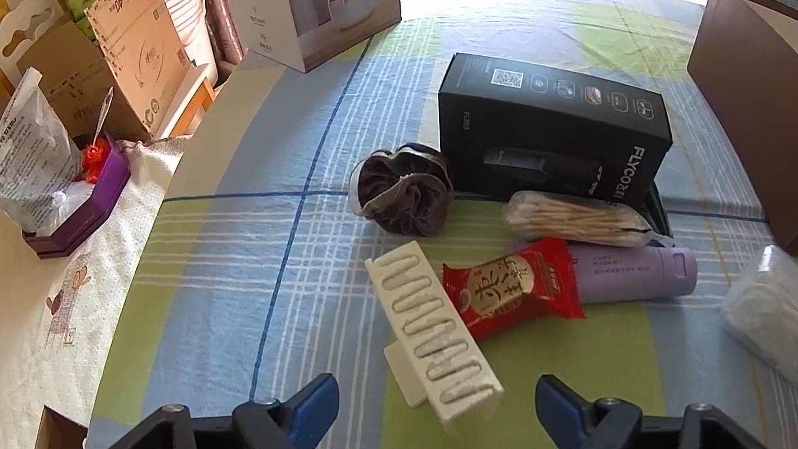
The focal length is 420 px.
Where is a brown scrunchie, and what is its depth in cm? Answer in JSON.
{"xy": [403, 190], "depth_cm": 21.4}
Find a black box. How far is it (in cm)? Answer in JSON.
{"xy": [552, 128], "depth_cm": 20.5}
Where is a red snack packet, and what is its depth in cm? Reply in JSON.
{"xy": [514, 287], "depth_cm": 20.1}
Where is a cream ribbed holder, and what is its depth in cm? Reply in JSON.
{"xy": [429, 326], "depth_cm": 17.7}
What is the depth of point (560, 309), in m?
0.198
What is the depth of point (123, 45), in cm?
66.1
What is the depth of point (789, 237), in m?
0.228
